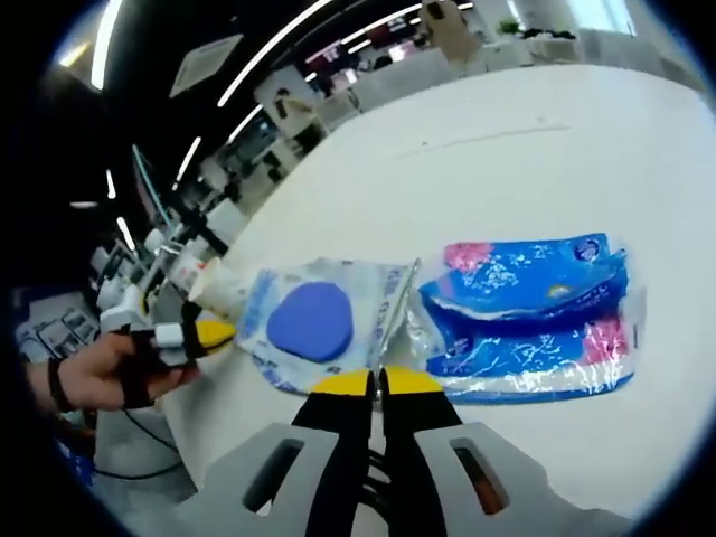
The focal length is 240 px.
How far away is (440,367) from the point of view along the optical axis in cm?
12.1

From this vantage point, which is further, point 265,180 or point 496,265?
point 265,180

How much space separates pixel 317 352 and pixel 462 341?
0.351 feet

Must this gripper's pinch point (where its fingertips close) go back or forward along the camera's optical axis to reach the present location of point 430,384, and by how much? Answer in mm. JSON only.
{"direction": "back", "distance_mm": 39}

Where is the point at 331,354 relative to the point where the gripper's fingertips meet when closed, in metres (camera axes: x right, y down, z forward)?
(-0.039, 0.012, 0.036)

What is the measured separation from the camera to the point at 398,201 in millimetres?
269

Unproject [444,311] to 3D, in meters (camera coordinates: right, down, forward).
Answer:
(0.041, 0.027, 0.124)

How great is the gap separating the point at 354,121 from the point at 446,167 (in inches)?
29.82

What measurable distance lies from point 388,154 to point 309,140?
2994 millimetres

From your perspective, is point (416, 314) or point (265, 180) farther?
point (265, 180)

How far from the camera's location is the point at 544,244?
0.13 metres

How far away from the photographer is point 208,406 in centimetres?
20.6

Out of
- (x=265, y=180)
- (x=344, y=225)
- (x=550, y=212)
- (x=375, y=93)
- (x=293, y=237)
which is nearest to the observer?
(x=550, y=212)

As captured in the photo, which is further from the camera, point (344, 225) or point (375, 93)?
point (375, 93)

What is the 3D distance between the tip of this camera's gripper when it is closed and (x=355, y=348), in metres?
0.04

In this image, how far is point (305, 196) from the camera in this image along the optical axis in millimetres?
464

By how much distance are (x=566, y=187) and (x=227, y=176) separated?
5015 millimetres

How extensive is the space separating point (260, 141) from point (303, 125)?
147.8 cm

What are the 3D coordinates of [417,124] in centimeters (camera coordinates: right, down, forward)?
(10.3, -29.0, 43.4)

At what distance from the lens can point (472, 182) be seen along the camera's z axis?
0.730 feet

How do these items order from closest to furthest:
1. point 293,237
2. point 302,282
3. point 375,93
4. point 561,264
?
point 561,264
point 302,282
point 293,237
point 375,93

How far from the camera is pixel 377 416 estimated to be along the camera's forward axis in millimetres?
124

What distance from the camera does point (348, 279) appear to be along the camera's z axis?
0.674 feet

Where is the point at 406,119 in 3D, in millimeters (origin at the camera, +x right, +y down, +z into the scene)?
(92, -351, 502)

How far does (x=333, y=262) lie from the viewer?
23.0 cm

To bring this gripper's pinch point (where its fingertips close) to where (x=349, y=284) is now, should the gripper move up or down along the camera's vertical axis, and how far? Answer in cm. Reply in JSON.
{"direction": "up", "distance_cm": 3.6}

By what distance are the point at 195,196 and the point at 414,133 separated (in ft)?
16.95
